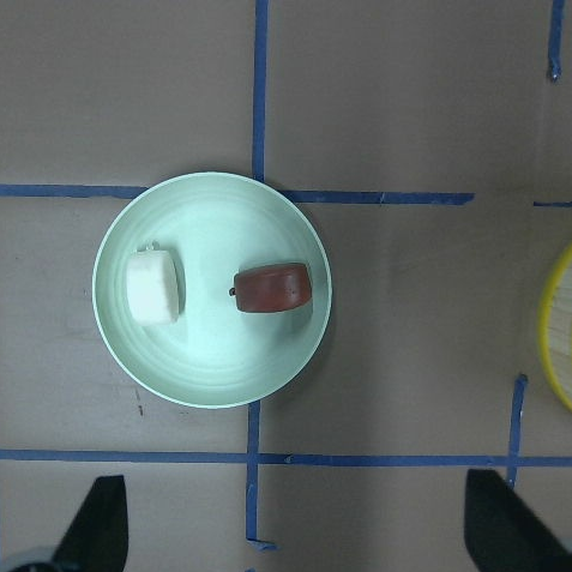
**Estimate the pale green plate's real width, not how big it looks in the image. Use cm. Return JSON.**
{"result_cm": 19.8}

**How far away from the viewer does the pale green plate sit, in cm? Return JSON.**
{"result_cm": 47.4}

